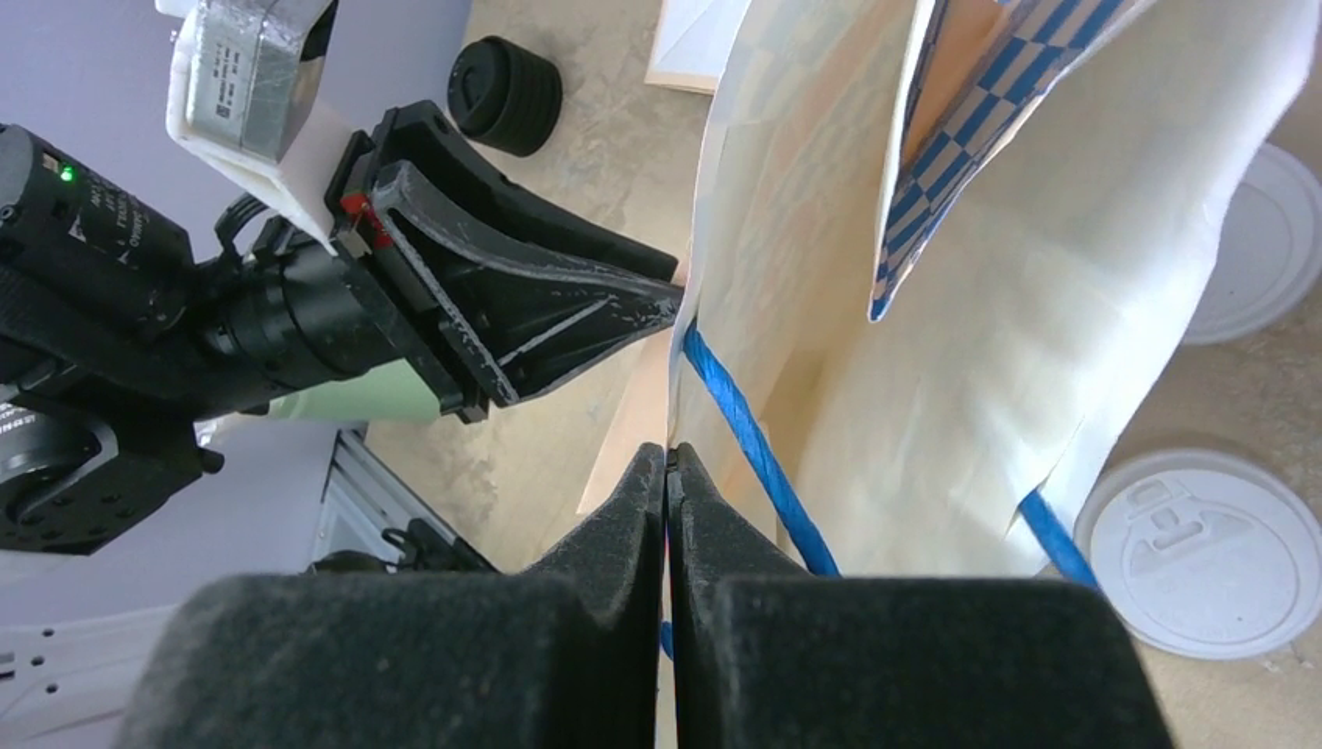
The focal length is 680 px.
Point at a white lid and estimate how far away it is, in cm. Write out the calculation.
Pixel: (1196, 531)
Edge pixels: (1198, 450), (1198, 657)
Span in pixels = 657 − 450 = 207 px
Physical span ≈ 8.8 cm
Depth = focal length × physical span ÷ span in pixels = 680 × 8.8 ÷ 207 = 28.9 cm
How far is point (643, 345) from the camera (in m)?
0.515
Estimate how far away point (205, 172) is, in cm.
62.1
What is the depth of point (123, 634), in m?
0.426
